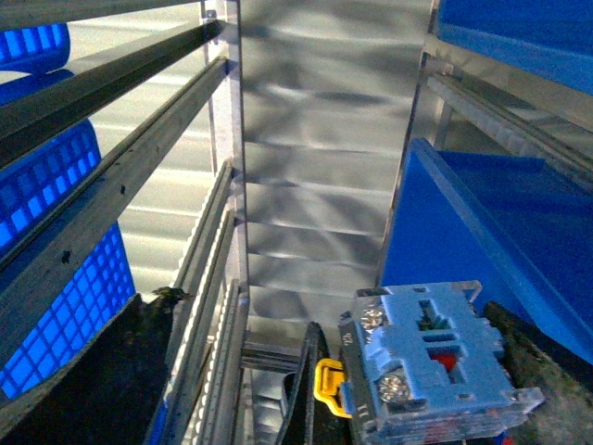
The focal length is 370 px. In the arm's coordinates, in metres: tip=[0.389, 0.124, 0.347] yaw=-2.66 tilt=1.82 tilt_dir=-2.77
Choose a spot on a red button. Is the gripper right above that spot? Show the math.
Red button: pixel (447, 361)
Going straight down, the gripper lands at: (362, 316)
Offset right in the image ≈ -0.009 m (measured parallel to the ground, though from here the point appears right of the landing spot)
Offset up in the image ≈ 0.002 m
Image right, in the arm's axes = (cos(yaw), sin(yaw)) = (cos(-2.66), sin(-2.66)) = (-0.886, -0.463)
Image up, in the arm's axes = (-sin(yaw), cos(yaw)) = (0.463, -0.886)
Move = offset right · image right + offset up · image up = -0.009 · (-0.886, -0.463) + 0.002 · (0.463, -0.886) = (0.009, 0.002) m
Target = tip + move = (0.389, 0.124) + (0.009, 0.002) = (0.398, 0.126) m
Distance to move = √(0.009² + 0.002²) = 0.009 m
Lined up (within 0.02 m)? 0.009 < 0.02, so yes
